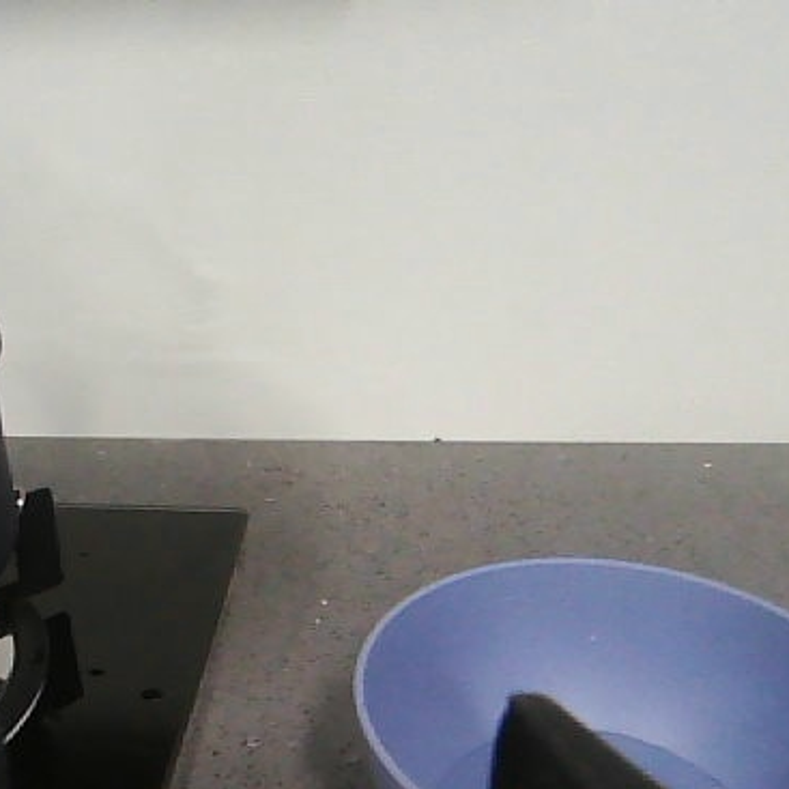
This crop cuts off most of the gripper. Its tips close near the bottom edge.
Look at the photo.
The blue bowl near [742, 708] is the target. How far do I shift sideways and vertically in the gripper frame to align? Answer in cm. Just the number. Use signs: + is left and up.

[-16, -12]

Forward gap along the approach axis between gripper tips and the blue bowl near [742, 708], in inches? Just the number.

8

